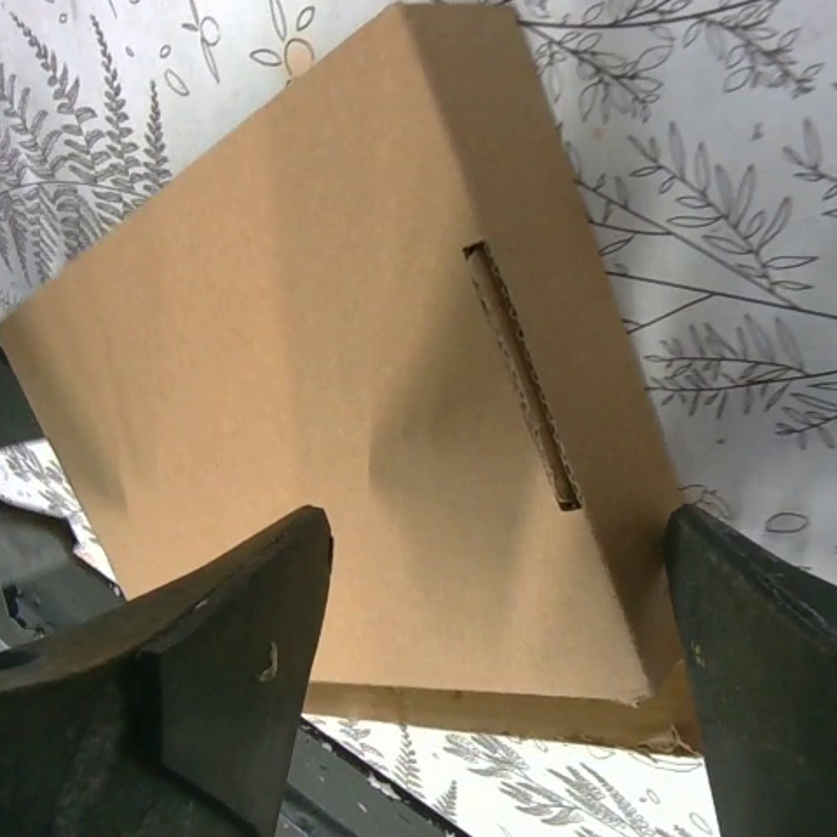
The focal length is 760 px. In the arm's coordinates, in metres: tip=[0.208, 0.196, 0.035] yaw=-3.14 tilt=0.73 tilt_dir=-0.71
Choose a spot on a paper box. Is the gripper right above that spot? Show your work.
Paper box: at (332, 339)
Where the gripper would land: (496, 519)
Error right in the picture ≈ -0.040 m
Error up in the picture ≈ 0.031 m
Picture right, in the arm's axes = (cos(yaw), sin(yaw)) = (cos(-3.14), sin(-3.14)) = (-1.000, -0.002)
Picture up, in the arm's axes = (-sin(yaw), cos(yaw)) = (0.002, -1.000)
Move = error right · picture right + error up · picture up = -0.040 · (-1.000, -0.002) + 0.031 · (0.002, -1.000) = (0.040, -0.031) m
Goal = tip + move = (0.208, 0.196) + (0.040, -0.031) = (0.248, 0.165) m
Length of the move = √(0.040² + (-0.031)²) = 0.051 m
Lined up (within 0.02 m)? 0.051 ≥ 0.02, so no
